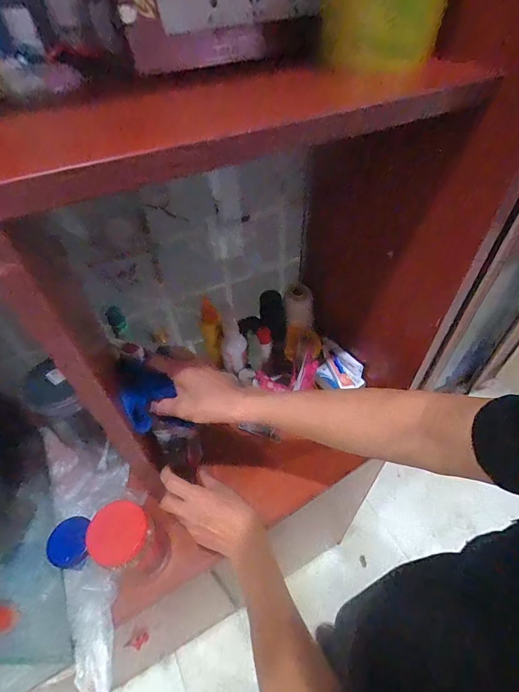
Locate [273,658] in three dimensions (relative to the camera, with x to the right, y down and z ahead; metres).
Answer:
(0.012, 0.273, 0.314)

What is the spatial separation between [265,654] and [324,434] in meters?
0.209

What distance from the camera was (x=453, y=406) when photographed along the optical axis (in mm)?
350

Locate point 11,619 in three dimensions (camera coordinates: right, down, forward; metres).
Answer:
(-0.260, 0.287, 0.376)

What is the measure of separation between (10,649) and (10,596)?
54mm

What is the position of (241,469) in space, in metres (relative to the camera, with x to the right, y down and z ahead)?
(-0.029, 0.199, 0.581)

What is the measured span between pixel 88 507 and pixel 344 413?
41.8cm

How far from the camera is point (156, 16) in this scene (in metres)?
0.285

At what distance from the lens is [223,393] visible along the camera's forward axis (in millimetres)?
425

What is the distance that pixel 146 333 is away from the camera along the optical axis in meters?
0.595

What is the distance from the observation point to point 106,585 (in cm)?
47.5

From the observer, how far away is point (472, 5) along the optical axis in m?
0.255

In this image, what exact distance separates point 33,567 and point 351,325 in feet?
1.996

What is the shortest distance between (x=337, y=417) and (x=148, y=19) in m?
0.400

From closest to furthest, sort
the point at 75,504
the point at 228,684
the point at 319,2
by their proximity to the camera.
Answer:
the point at 319,2, the point at 75,504, the point at 228,684

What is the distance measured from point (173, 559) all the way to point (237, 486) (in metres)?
0.137

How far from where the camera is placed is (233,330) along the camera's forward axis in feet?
2.059

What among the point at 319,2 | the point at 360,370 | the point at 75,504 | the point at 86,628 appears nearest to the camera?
the point at 319,2

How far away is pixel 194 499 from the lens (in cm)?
44.7

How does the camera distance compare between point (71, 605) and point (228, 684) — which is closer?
point (71, 605)

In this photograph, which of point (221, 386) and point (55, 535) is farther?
point (55, 535)

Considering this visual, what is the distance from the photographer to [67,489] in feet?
1.902
